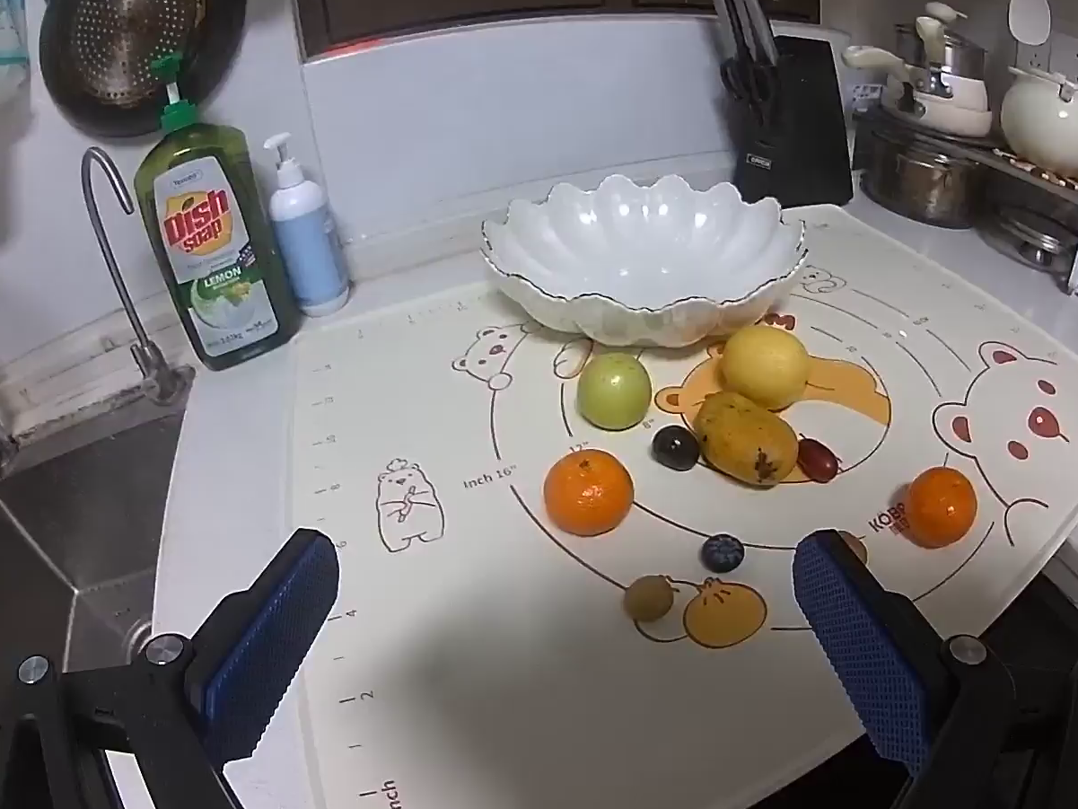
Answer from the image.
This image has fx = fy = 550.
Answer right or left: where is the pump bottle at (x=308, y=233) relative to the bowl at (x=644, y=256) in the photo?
Left
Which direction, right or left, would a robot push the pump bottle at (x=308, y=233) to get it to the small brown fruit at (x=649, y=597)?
Right
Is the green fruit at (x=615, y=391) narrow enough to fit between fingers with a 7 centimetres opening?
Yes
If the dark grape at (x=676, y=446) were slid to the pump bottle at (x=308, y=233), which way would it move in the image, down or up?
Up
